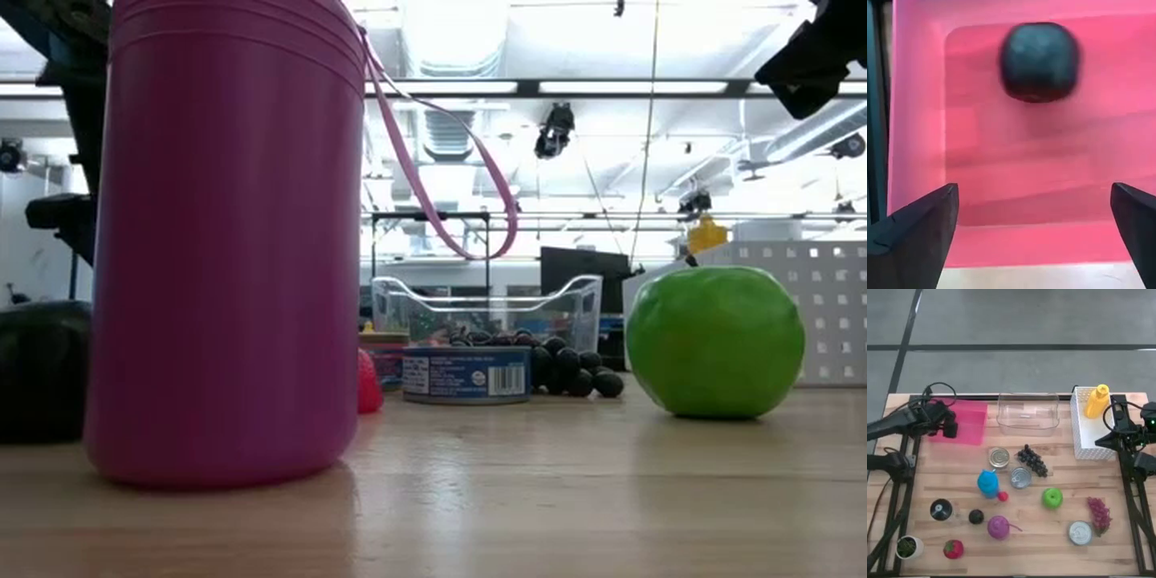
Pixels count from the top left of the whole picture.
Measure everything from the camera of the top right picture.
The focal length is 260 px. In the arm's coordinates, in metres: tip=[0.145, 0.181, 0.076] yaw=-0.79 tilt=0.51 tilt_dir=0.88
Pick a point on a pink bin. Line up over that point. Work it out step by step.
Pink bin: pixel (1091, 144)
Where the gripper would land: (1033, 190)
Error right in the image ≈ 0.046 m
Error up in the image ≈ 0.035 m
Image right, in the arm's axes = (cos(yaw), sin(yaw)) = (cos(-0.79), sin(-0.79)) = (0.704, -0.710)
Image up, in the arm's axes = (-sin(yaw), cos(yaw)) = (0.710, 0.704)
Move = error right · image right + error up · image up = 0.046 · (0.704, -0.710) + 0.035 · (0.710, 0.704) = (0.057, -0.008) m
New position = tip + move = (0.145, 0.181) + (0.057, -0.008) = (0.202, 0.173) m
Length of the move = √(0.057² + (-0.008)²) = 0.058 m
Already lined up (within 0.02 m)? 0.058 ≥ 0.02, so no
